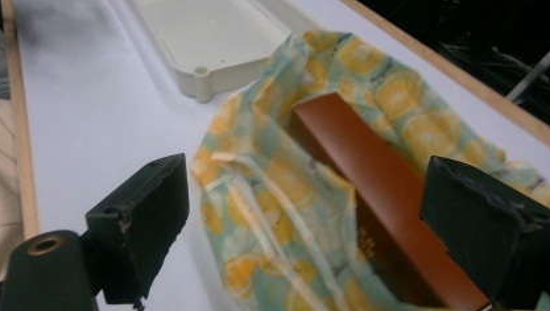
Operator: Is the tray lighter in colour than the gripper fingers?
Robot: Yes, the tray is pale while the gripper fingers are black.
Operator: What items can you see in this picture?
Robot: There is a patterned bag with a reddish-brown box in it, a pale tray, a white table surface and two black gripper fingers.
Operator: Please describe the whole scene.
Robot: An open bag with a yellow and pale green pattern sits on a white surface with a wooden edge, and a reddish-brown box rests inside it. A pale tray lies behind the bag, and black gripper fingers reach in from the left and right.
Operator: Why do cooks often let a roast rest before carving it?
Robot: Resting helps the meat hold on to its juices, so less runs out when it is carved.
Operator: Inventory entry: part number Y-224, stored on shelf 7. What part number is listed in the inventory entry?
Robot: The part number listed is Y-224.
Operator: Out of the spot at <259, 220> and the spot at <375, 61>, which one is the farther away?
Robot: spot at <375, 61>
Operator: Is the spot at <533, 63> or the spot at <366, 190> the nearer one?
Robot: spot at <366, 190>
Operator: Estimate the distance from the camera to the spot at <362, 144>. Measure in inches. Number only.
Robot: 8.9
